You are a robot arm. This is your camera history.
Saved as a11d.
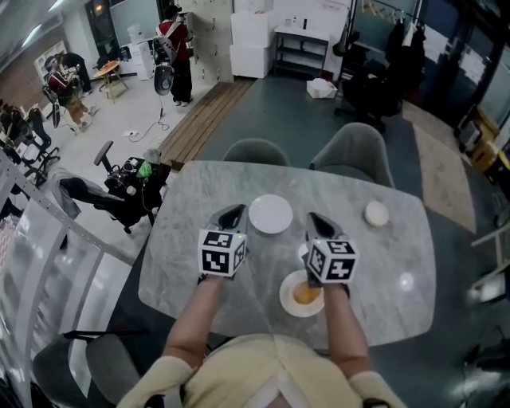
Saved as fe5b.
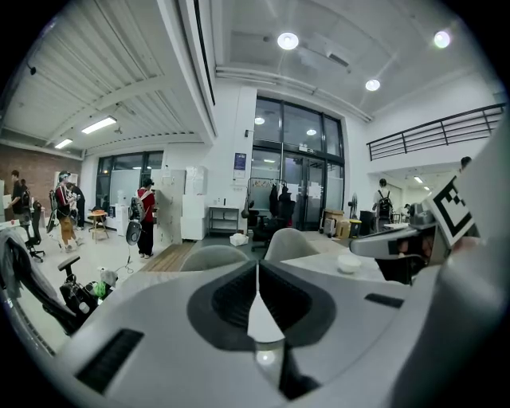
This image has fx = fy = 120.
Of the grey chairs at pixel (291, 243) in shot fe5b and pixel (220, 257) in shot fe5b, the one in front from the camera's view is pixel (220, 257) in shot fe5b.
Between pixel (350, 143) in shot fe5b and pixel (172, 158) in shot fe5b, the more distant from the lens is pixel (350, 143) in shot fe5b.
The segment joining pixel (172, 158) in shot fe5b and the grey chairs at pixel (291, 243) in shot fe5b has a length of 11.0 ft.
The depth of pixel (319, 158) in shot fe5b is 12.0 ft.
